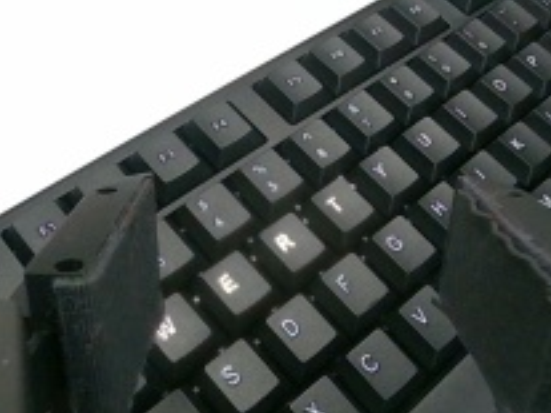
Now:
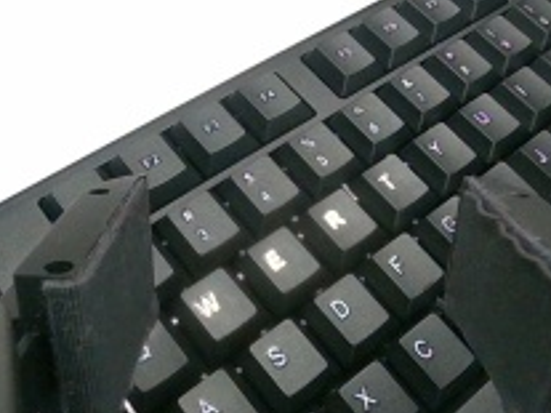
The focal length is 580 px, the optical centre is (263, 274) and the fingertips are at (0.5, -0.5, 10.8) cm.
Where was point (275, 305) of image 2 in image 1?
[229, 325]
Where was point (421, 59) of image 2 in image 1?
[366, 86]
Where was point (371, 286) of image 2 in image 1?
[320, 305]
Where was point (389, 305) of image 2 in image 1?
[337, 322]
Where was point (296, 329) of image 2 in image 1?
[249, 348]
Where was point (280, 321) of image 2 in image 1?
[235, 340]
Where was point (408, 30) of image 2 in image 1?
[354, 57]
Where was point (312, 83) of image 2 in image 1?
[263, 111]
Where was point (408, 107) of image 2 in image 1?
[354, 132]
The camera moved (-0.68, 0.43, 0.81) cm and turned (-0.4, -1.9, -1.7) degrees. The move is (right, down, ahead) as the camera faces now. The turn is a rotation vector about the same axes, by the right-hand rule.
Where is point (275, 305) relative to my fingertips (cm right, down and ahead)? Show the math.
Match in image 1: (229, 325)
Lens distortion: small
With the camera's turn undone = (229, 325) rotated by (0.4, 1.9, 1.7) degrees = (247, 320)
Shift in x = 247 - 275 = -28 px
Pixels from centre = 247 - 263 = -16 px
Depth = (focal length * move right - pixels from centre * move ahead) / shift = (580 * (-0.68) - (-16) * 0.81) / (-28) = (-394.4 - (-12.96)) / (-28) = -381.44 / (-28) = 13.6 cm
Right of the camera = (x - centre x) * depth / focal length = (275 - 263) * 13.6 / 580 = 0.3 cm
Down from the camera = (y - centre y) * depth / focal length = (305 - 274) * 13.6 / 580 = 0.7 cm
Offset = (right, down, depth) - fingertips = (0.3, 0.7, 13.6) - (0.5, -0.5, 10.8) = (-0.2, 1.2, 2.8) cm
Between the fingers? no
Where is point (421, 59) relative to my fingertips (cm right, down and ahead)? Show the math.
Match in image 1: (366, 86)
Lens distortion: small
With the camera's turn undone = (366, 86) rotated by (0.4, 1.9, 1.7) degrees = (392, 84)
Shift in x = 392 - 421 = -29 px
Pixels from centre = 392 - 263 = 129 px
Depth = (focal length * move right - pixels from centre * move ahead) / shift = (580 * (-0.68) - 129 * 0.81) / (-29) = (-394.4 - 104.49) / (-29) = -498.89 / (-29) = 17.2 cm
Right of the camera = (x - centre x) * depth / focal length = (421 - 263) * 17.2 / 580 = 4.7 cm
Down from the camera = (y - centre y) * depth / focal length = (59 - 274) * 17.2 / 580 = -6.4 cm
Offset = (right, down, depth) - fingertips = (4.7, -6.4, 17.2) - (0.5, -0.5, 10.8) = (4.2, -5.9, 6.4) cm
Between the fingers? no
